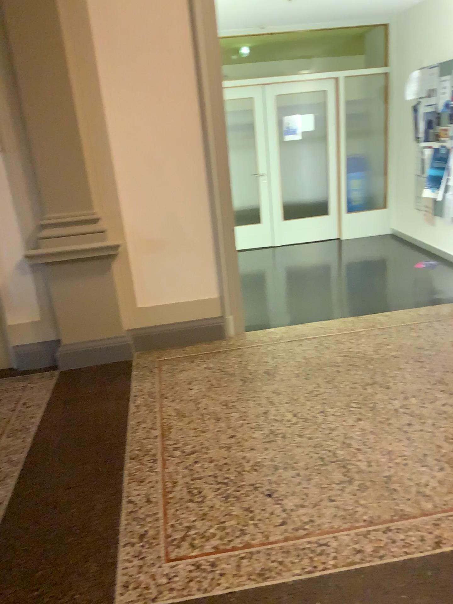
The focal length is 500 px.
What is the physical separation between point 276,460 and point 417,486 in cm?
65

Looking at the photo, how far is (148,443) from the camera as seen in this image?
2.68 meters

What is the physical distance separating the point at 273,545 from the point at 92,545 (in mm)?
732

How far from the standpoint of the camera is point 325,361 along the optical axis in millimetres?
3439

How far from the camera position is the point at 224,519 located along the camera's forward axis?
2102mm

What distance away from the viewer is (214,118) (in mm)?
3520

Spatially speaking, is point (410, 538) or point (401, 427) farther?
point (401, 427)

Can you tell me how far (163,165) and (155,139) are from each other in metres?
0.18

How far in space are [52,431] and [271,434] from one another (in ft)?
4.16

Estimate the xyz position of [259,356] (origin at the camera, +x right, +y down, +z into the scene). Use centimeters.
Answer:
(25, 44, 362)

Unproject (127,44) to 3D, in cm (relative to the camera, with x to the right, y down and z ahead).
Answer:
(-65, -166, 332)

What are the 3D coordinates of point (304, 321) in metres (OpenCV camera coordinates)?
(0.67, 0.22, 4.25)

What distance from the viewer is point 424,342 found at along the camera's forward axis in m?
3.55

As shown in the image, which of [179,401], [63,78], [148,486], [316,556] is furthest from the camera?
[63,78]

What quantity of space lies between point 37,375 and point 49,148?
162cm

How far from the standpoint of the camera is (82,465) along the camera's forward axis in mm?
2555

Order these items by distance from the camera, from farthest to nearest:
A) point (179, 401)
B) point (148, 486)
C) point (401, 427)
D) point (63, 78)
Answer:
point (63, 78)
point (179, 401)
point (401, 427)
point (148, 486)

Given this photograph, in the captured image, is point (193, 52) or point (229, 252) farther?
point (229, 252)

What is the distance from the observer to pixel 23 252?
3.60 metres

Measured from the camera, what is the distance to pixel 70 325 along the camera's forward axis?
3723mm

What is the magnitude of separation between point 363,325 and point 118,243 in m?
2.00

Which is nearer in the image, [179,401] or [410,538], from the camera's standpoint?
[410,538]

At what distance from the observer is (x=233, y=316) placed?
3998 mm
